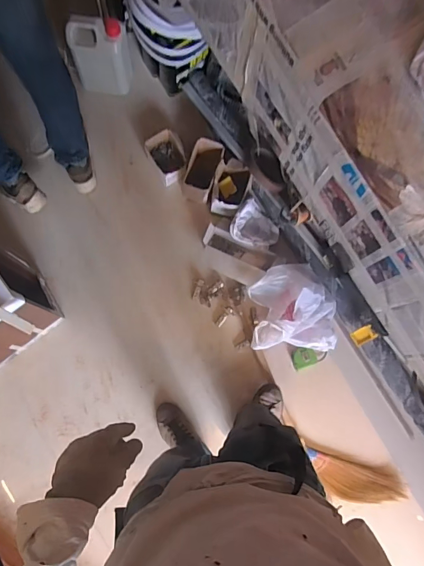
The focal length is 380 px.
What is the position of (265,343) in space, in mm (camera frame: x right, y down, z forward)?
(168, 215, 1289)

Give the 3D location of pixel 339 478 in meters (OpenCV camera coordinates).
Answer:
(0.442, 0.689, 1.291)

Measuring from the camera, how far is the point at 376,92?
27.23 inches

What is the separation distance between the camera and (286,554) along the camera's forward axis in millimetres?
292

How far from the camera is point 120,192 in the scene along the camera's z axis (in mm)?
1453

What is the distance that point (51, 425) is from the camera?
1.262 metres

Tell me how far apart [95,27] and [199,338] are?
0.990m

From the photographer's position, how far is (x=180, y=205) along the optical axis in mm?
1413

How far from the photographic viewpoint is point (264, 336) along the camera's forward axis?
128.8cm

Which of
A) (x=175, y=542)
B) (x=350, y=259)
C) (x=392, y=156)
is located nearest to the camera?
(x=175, y=542)

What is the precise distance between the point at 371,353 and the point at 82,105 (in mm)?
1303

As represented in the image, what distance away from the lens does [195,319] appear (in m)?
1.372

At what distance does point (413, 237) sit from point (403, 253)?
0.029 meters

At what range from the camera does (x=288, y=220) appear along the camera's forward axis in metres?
1.380

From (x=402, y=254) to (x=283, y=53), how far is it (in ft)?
1.199

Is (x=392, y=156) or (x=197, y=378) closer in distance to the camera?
(x=392, y=156)

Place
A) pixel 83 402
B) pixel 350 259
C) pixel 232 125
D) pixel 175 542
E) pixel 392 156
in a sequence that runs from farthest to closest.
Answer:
pixel 232 125
pixel 83 402
pixel 350 259
pixel 392 156
pixel 175 542

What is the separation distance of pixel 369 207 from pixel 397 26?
0.246 m

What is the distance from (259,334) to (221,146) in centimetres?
61.4

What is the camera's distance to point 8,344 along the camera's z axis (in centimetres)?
126.4

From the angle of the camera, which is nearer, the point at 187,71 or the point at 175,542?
the point at 175,542

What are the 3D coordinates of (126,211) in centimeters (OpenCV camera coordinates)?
(-31.8, -23.5, 144.5)

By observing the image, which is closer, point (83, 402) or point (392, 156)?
point (392, 156)
